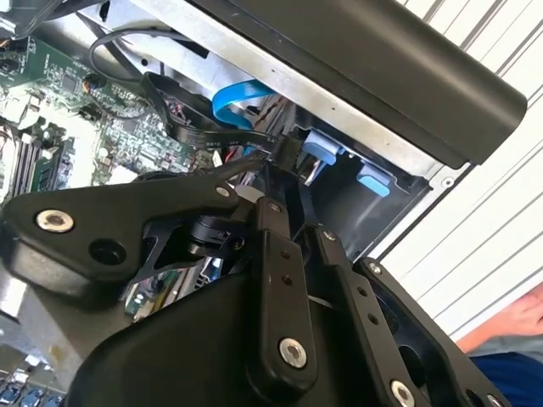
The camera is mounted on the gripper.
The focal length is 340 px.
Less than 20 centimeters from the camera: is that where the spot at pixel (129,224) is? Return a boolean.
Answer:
true
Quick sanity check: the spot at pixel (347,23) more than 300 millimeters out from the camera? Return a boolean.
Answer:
false
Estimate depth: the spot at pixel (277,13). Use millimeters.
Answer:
120 millimeters
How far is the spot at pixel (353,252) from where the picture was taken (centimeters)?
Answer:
19.2 centimeters
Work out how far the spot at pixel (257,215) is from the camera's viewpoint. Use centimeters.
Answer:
11.1 centimeters
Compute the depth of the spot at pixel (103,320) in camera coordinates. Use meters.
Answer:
0.068 meters
